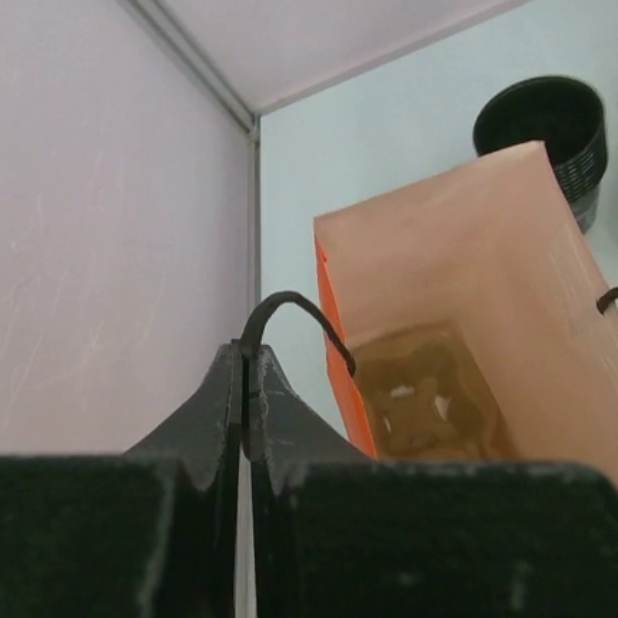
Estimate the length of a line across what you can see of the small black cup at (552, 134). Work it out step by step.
Actual span ≈ 9.8 cm
Opposite edges: (498, 94), (604, 172)
Span in the image = √((604 - 498)² + (172 - 94)²) = 132 px
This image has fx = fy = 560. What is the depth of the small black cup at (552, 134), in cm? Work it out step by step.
Depth = focal length × actual span / span in the image = 560 × 9.8 / 132 = 41.6 cm
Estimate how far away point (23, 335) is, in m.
0.423
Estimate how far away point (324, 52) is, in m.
0.733
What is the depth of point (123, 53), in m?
0.617
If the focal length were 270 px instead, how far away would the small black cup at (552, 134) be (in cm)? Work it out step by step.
Depth = focal length × actual span / span in the image = 270 × 9.8 / 132 = 20.0 cm
